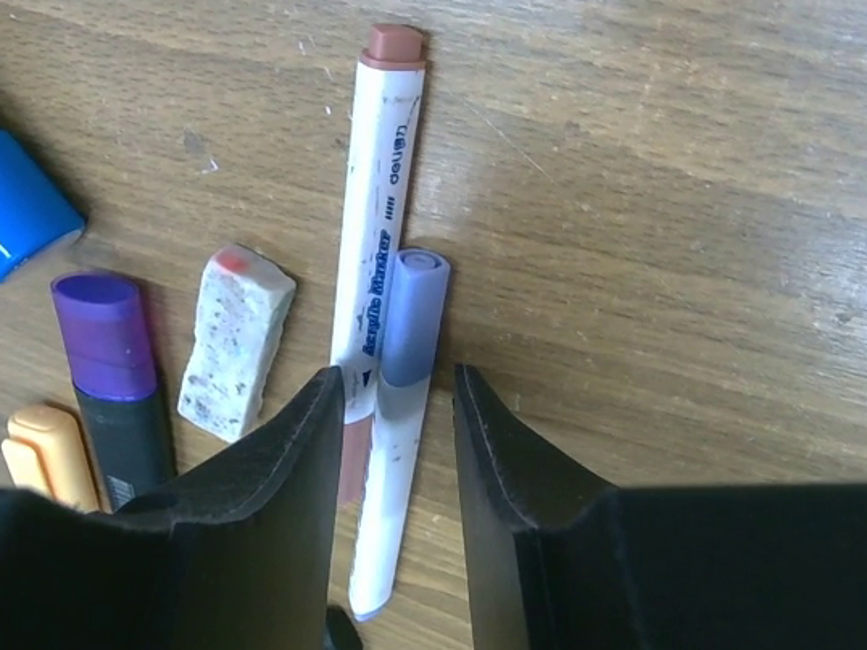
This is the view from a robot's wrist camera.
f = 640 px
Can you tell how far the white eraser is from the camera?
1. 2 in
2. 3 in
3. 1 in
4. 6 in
4.
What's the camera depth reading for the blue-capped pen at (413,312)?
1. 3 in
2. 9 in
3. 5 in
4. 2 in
3.
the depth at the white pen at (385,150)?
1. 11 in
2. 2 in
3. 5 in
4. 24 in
3.
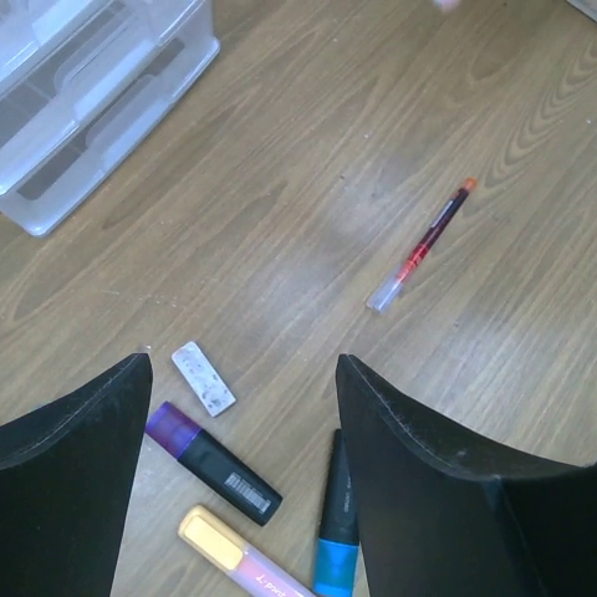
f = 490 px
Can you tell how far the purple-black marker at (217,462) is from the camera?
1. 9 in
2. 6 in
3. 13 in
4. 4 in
3.
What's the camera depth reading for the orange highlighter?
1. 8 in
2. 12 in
2.
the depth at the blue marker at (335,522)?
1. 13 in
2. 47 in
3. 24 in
1.
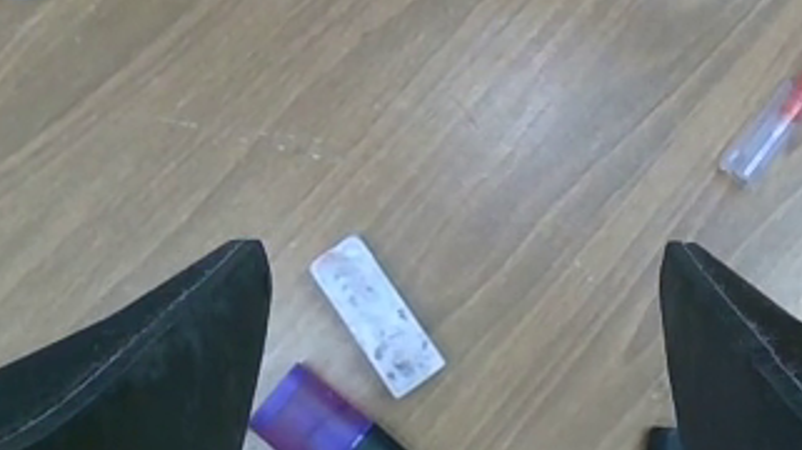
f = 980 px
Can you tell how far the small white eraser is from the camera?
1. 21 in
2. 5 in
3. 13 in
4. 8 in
3.
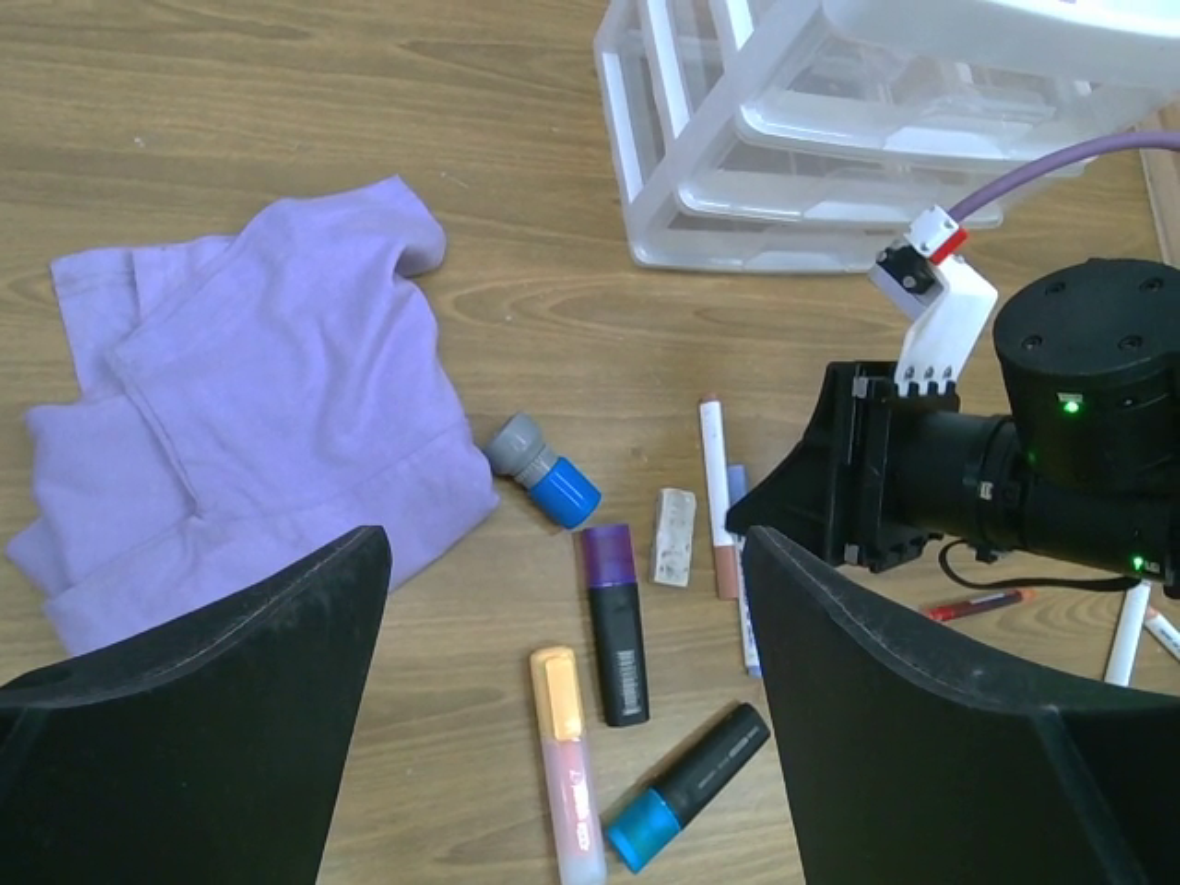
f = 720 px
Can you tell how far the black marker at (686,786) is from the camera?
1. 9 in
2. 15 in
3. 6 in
2.
